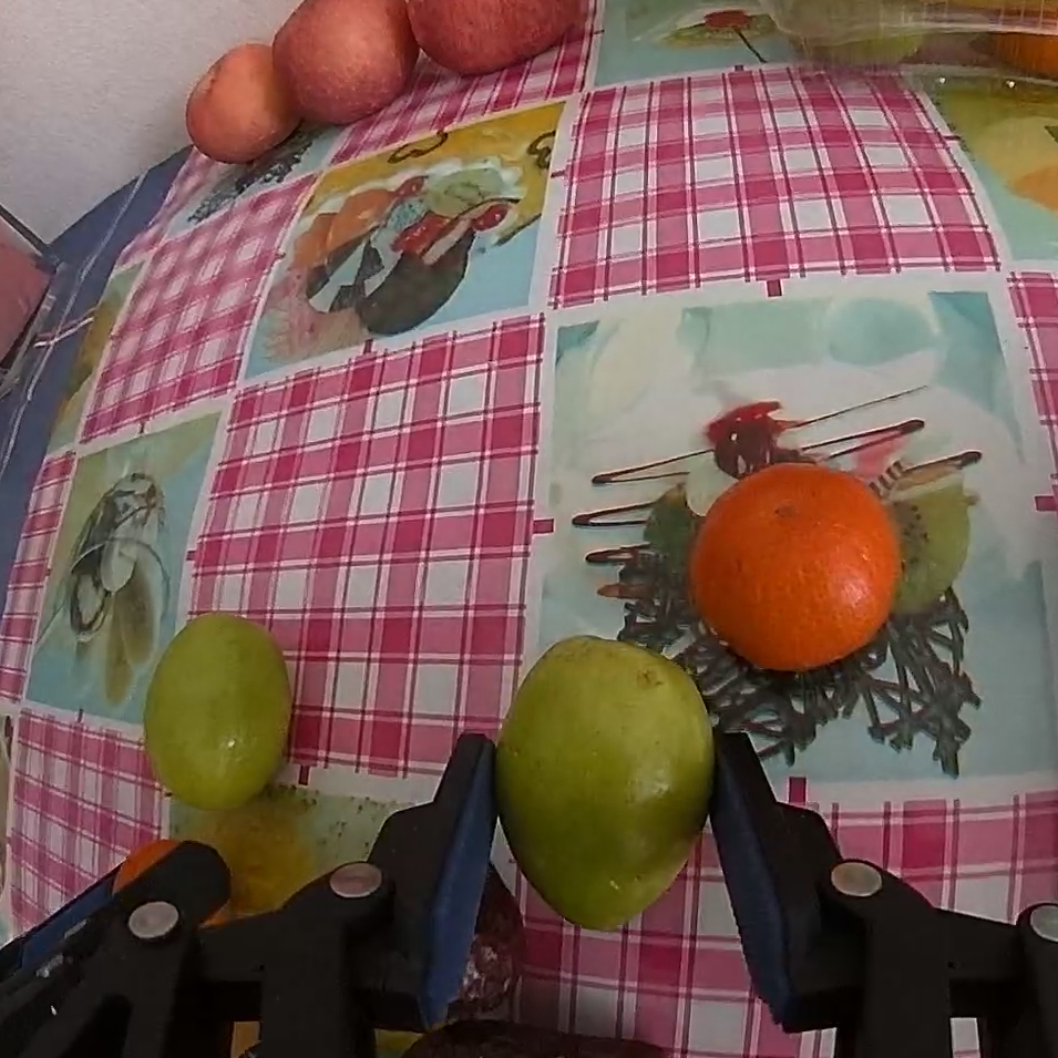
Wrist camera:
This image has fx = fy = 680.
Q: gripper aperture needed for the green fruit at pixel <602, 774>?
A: Roughly 1.3 inches.
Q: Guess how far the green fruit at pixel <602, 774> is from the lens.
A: Somewhere near 3.9 inches.
